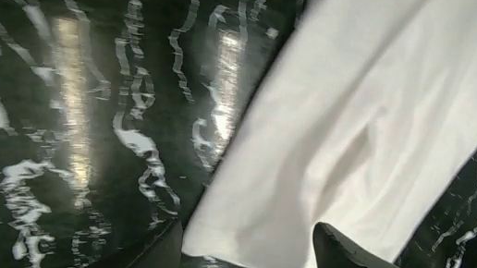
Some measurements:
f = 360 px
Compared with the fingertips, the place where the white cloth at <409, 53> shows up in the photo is higher.
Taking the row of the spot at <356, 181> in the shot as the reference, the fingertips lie below it.
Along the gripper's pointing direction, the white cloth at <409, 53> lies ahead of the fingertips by 0.169 m.
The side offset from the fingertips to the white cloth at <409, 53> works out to 0.119 m to the right.
